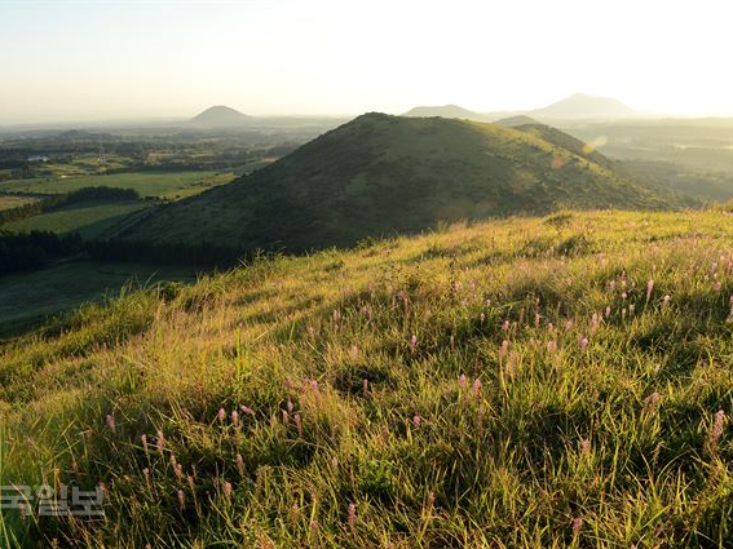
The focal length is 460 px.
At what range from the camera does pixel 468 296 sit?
5.20m

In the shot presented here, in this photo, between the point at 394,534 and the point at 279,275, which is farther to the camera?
the point at 279,275

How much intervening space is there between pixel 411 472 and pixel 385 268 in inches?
217

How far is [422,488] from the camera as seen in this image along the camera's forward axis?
2.40 metres

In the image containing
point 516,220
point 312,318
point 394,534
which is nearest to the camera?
point 394,534

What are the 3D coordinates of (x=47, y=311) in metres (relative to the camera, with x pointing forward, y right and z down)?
(60.91, -43.74, 5.17)

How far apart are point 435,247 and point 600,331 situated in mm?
10134

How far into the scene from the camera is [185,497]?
248 centimetres

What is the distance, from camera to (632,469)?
2.49m

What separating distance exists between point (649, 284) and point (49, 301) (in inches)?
3621

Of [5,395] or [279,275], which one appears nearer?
[5,395]

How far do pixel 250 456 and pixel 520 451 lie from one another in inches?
61.8

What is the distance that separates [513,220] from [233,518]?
61.5 ft

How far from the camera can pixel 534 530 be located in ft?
6.78

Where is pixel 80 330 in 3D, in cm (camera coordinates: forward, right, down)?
(1068, -684, 134)

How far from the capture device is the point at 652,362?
332cm

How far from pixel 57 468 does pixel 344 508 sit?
1604mm

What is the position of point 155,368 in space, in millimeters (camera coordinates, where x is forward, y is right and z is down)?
(3920, -1841, 825)

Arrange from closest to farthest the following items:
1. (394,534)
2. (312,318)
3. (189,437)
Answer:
(394,534), (189,437), (312,318)

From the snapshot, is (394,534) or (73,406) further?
(73,406)

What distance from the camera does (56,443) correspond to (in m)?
3.07

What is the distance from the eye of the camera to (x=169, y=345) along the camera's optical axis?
4.59m

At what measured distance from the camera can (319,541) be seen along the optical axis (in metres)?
2.10
